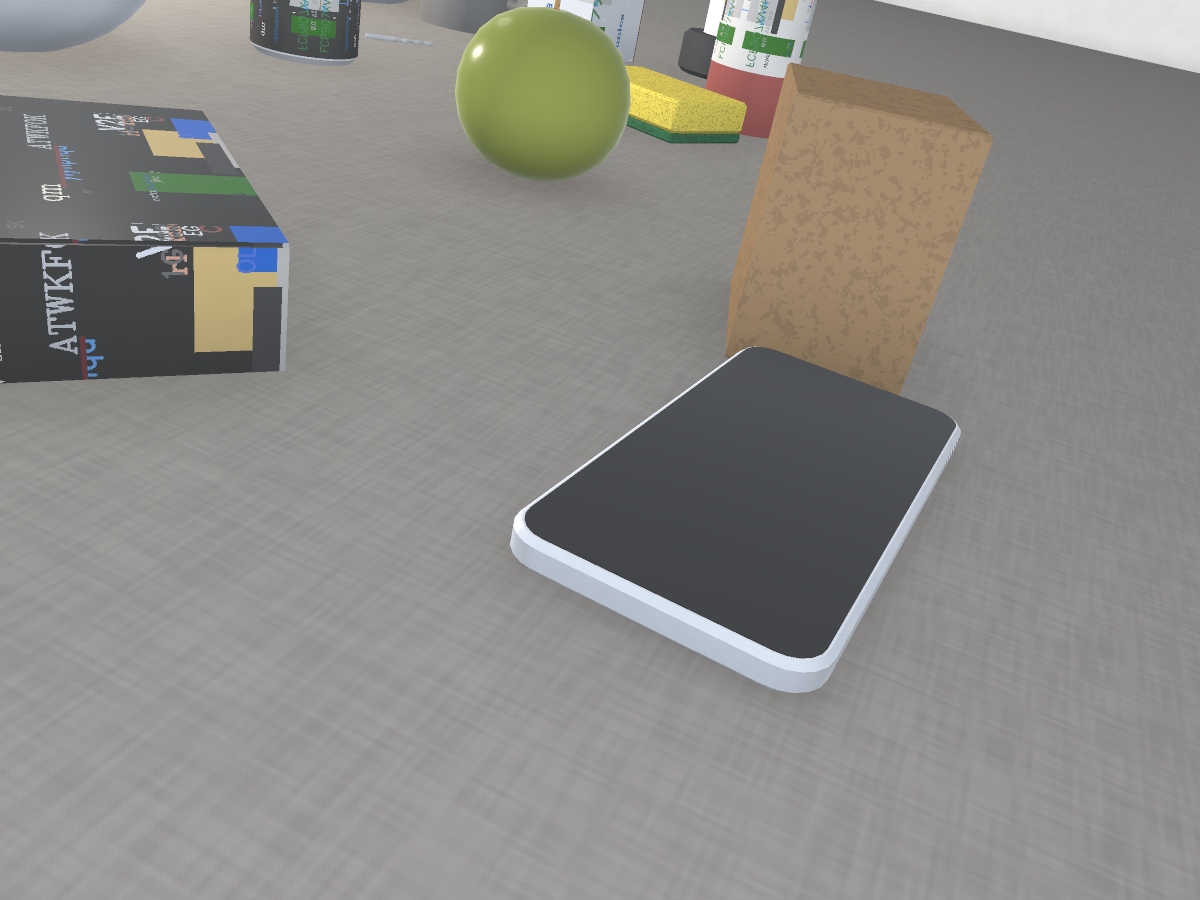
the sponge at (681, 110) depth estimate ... 60.0 cm
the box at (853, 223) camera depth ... 29.7 cm
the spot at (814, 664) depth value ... 18.1 cm
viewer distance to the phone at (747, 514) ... 22.2 cm
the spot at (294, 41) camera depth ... 60.3 cm
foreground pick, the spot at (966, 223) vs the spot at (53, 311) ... the spot at (53, 311)
